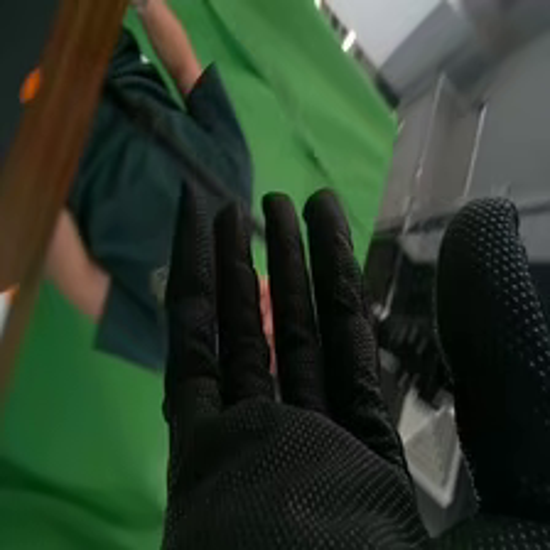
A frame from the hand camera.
Relative to the surface at (119, 126), the surface at (263, 45) is further back by 0.64 m.
Weighing the surface at (126, 290) against the surface at (65, 116) for camera distance, the nearer is the surface at (65, 116).
In the comparison between the surface at (170, 205) and the surface at (293, 40), the closer to the camera is the surface at (170, 205).
The image puts the surface at (50, 521) at a depth of 1.17 m.
Going straight from the surface at (65, 116) to the surface at (170, 205) covers 0.40 m.
